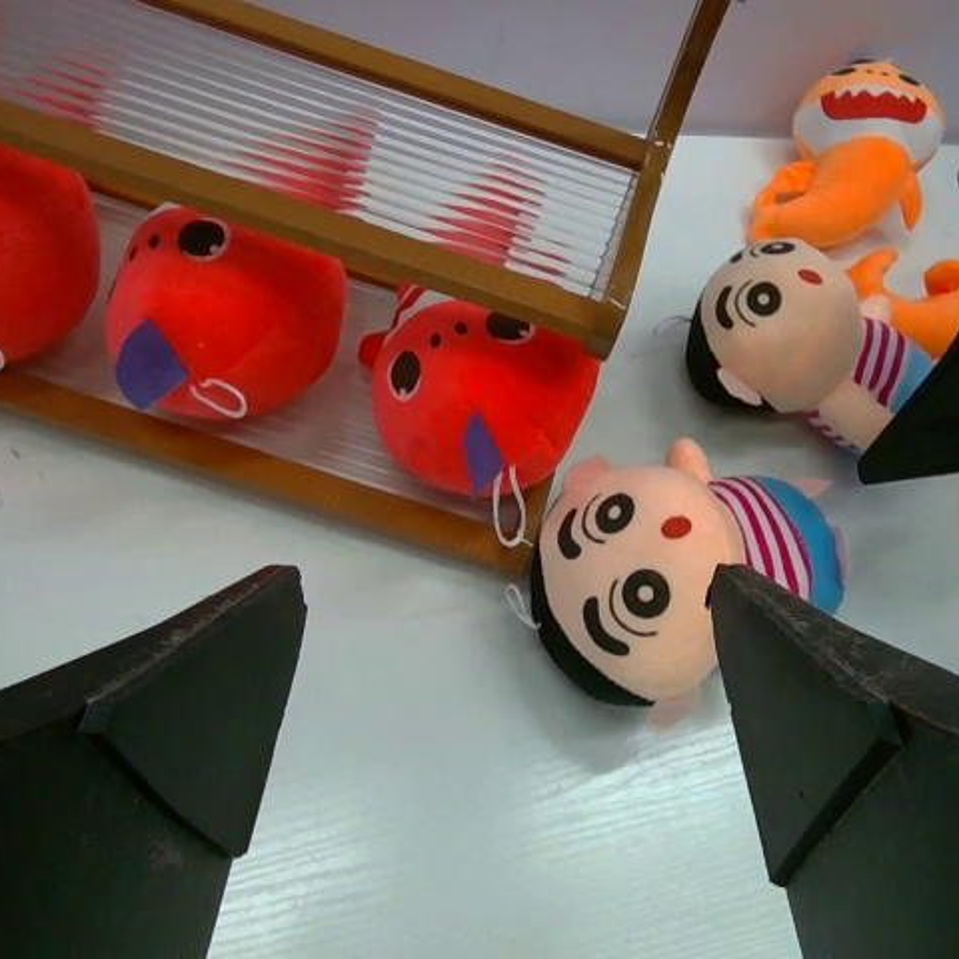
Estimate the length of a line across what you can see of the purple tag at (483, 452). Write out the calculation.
Physical size ≈ 3.1 cm
Edges: (474, 414), (491, 482)
Size in pixels = √((491 − 474)² + (482 − 414)²) = 70 px
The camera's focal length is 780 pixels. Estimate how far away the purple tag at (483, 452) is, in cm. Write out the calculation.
Depth = focal length × physical size ÷ size in pixels = 780 × 3.1 ÷ 70 = 34.5 cm
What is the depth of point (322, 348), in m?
0.388
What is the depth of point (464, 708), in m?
0.381
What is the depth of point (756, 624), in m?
0.121
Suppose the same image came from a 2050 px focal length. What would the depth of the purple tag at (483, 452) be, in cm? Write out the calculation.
Depth = focal length × physical size ÷ size in pixels = 2050 × 3.1 ÷ 70 = 90.8 cm
